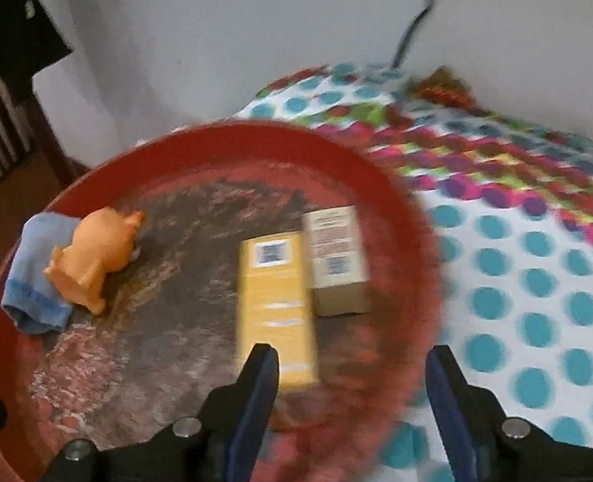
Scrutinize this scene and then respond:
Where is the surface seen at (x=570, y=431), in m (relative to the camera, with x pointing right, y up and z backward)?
(0.136, -0.099, -0.143)

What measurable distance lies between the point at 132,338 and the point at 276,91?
301 millimetres

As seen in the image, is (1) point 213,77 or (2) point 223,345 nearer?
(2) point 223,345

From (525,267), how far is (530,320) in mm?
43

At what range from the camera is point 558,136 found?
1.051 feet

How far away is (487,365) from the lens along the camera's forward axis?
0.183 m

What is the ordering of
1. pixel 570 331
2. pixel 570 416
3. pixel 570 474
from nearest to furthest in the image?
pixel 570 474, pixel 570 416, pixel 570 331

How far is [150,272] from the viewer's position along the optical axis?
0.895 ft

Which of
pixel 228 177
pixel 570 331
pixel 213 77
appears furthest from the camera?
pixel 213 77

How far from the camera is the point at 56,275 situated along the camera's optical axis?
0.763ft

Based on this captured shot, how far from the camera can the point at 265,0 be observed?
465mm

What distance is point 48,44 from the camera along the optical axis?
69.7 centimetres

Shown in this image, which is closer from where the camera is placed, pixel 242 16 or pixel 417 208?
pixel 417 208

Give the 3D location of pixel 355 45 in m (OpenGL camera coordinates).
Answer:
(0.067, 0.243, -0.432)

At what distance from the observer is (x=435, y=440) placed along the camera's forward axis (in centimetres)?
16.1

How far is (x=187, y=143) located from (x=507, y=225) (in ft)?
0.931

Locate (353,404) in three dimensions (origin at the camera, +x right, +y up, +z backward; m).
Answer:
(0.027, -0.083, -0.182)

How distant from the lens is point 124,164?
33.6 cm

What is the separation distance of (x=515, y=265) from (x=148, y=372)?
0.797 feet

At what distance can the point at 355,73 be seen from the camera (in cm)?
40.6

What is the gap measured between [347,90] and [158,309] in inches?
11.12

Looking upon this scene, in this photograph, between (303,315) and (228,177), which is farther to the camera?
(228,177)

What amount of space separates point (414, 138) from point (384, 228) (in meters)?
0.127
